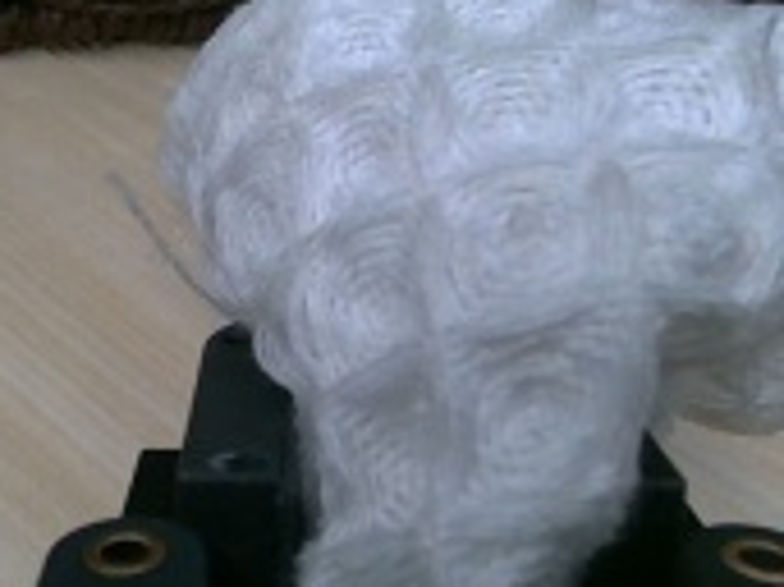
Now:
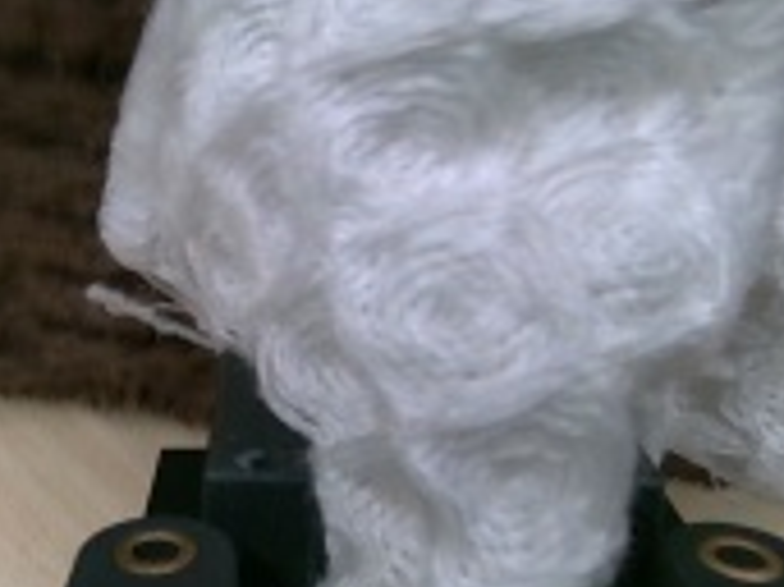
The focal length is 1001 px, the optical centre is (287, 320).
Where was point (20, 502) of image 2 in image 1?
[120, 160]
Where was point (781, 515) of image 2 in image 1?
hidden
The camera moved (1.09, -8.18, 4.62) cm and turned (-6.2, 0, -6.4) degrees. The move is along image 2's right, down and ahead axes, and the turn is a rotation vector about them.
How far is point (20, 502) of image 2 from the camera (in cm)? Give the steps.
Same point in image 1: (120, 160)
Lens distortion: small
With the camera's turn undone = (120, 160) rotated by (6.2, 0, 6.4) degrees = (141, 28)
Shift in y = 28 − 502 = -474 px
Pixels from centre = 28 − 320 = -292 px
Depth = (focal length × move down − pixels from centre × move ahead) ÷ shift = (1001 × (-8.18) − (-292) × 4.62) ÷ (-474) = (-8188.18 − (-1349.04)) ÷ (-474) = -6839.14 ÷ (-474) = 14.4 cm
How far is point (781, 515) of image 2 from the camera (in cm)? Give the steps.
Same point in image 1: hidden, so can't triangulate
Depth by eye ≈ 15.0 cm
